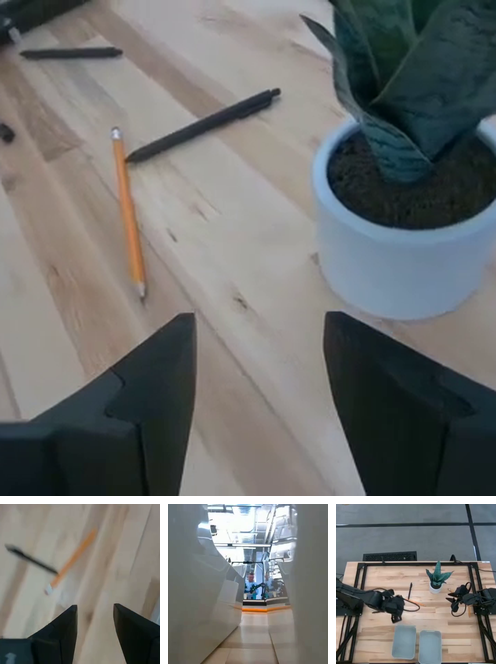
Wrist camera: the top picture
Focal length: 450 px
**Question:** how much further does the gripper need to advance to be level with the long pen located at (204, 125)
I need it in centimetres. Answer in a sentence.
**Answer:** Counting only the direction the gripper points, the long pen located at (204, 125) is ahead of the jaw tips by 30.1 cm.

**Question:** The long pen located at (204, 125) relative to the end effector axis, up/down, as seen from the wrist camera? I need it in centimetres. Answer in a sentence.
**Answer:** The up/down offset of the long pen located at (204, 125) from the tool axis, in the end effector's frame, is 2.1 cm up.

**Question:** How far should the end effector advance along its axis to be level with the orange pencil located at (126, 207)? I need it in centimetres. Answer in a sentence.
**Answer:** Ignoring sideways offset, the orange pencil located at (126, 207) is ahead of the fingertips along the gripper's pointing direction by 24.0 cm.

**Question:** How far apart are the jaw tips and the white pot located at (409, 236)? I need it in centimetres. Answer in a sentence.
**Answer:** The white pot located at (409, 236) lies roughly 11.5 cm from the fingertips.

**Question:** Relative to the hand, does the long pen located at (204, 125) fall on the left or right? Answer in a sentence.
**Answer:** Relative to the gripper, the long pen located at (204, 125) is on the left.

**Question:** How far laterally do the gripper fingers have to travel to be aligned with the orange pencil located at (126, 207)? I need it in centimetres. Answer in a sentence.
**Answer:** Lining my fingers up with the orange pencil located at (126, 207) takes a sideways move of 8.4 cm to the left.

